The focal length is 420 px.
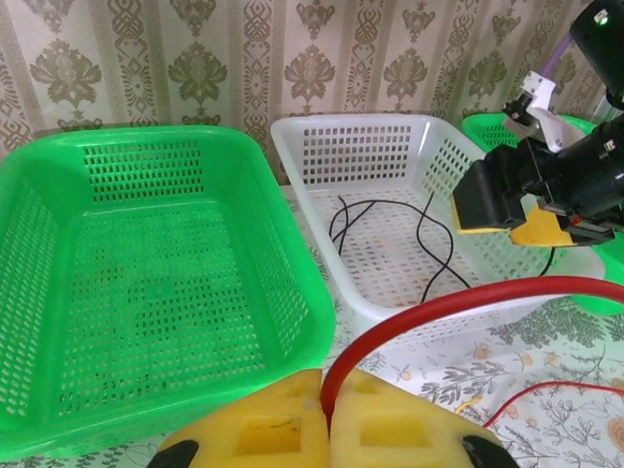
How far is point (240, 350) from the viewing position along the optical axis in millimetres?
395

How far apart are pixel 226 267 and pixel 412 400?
419mm

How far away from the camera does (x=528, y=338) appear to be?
17.47 inches

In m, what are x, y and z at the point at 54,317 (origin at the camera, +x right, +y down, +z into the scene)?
(-0.244, 0.079, 0.398)

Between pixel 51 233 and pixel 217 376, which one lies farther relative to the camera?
pixel 51 233

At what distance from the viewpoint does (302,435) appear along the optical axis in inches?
2.66

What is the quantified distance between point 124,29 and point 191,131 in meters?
0.13

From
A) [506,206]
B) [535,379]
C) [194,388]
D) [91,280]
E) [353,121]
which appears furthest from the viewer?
[353,121]

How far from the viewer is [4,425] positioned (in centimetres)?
28.8

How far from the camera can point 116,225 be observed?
51.2cm

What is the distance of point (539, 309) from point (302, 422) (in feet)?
1.61

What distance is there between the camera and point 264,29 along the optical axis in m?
0.50

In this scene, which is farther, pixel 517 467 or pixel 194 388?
pixel 194 388

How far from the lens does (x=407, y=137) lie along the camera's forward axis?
0.62 m

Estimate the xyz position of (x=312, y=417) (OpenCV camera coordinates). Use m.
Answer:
(0.000, 0.031, 0.071)

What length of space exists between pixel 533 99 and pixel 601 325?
0.957 feet

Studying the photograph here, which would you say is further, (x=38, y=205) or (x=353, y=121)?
(x=353, y=121)

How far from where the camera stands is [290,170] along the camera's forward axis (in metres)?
0.46

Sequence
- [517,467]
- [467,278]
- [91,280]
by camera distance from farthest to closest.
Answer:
[467,278] → [91,280] → [517,467]

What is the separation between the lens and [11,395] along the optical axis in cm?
31.0

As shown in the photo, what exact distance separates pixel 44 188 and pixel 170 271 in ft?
0.54

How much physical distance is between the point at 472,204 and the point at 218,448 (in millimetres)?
313

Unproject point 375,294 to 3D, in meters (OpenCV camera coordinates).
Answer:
(0.071, 0.068, 0.464)
